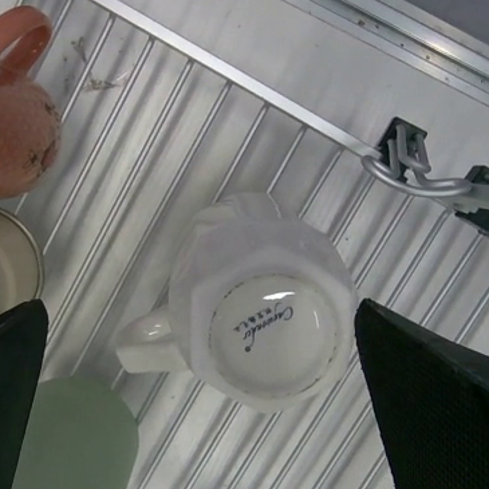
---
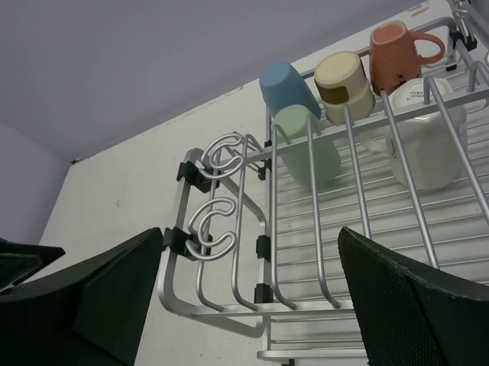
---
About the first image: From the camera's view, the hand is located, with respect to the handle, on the right.
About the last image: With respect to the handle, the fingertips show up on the left side of the frame.
